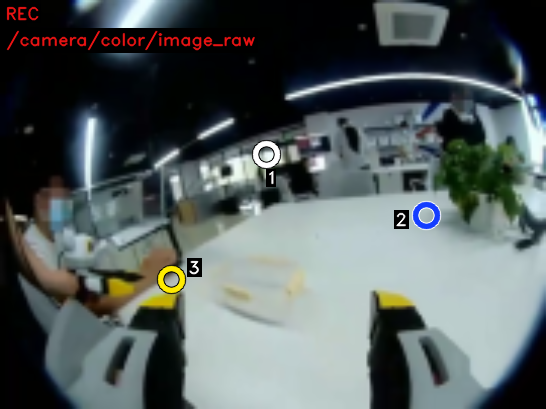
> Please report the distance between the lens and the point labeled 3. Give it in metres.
0.492 m.
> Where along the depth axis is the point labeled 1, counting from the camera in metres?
5.431 m.
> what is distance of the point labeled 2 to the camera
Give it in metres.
0.547 m.
